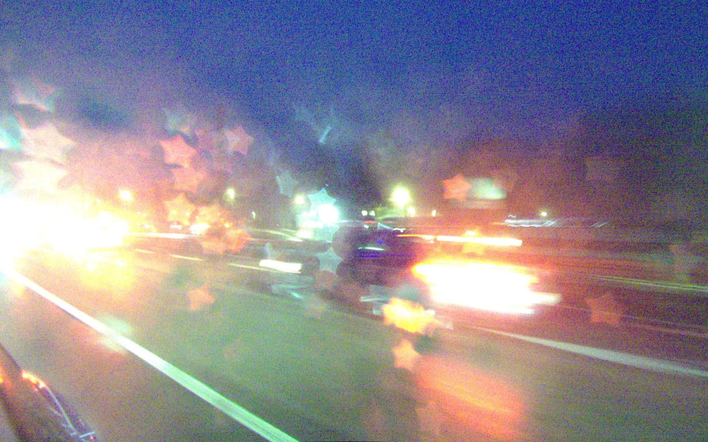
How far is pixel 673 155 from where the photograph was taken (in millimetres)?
20154

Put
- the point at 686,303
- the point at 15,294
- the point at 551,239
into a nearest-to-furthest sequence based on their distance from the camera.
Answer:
the point at 686,303, the point at 15,294, the point at 551,239

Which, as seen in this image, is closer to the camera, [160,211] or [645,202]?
[645,202]

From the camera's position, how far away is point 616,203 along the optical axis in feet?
69.9

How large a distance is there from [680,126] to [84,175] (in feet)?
245

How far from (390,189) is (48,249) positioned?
23649 millimetres

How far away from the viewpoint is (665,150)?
18.6 metres

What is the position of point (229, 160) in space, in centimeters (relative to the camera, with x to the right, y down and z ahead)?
(-876, -428, 2718)

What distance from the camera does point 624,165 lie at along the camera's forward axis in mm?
20299

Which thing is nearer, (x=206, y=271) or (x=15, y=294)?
(x=15, y=294)

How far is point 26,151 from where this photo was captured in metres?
3.22

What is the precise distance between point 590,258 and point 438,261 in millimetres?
4246

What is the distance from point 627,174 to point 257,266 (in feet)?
69.9

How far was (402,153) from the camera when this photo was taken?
4714 centimetres

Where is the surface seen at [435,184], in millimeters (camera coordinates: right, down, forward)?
(6684, -2661, 28296)

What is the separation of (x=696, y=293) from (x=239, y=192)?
48415 mm

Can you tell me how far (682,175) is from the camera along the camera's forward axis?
59.8ft

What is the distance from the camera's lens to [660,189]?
65.1 ft

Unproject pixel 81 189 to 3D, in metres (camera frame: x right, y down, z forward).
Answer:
(-44.37, -4.81, 61.19)

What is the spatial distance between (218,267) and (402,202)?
71.3ft

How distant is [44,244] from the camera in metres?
18.9

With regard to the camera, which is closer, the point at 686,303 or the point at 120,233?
the point at 686,303

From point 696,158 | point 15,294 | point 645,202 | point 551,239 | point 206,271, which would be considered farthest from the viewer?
point 551,239
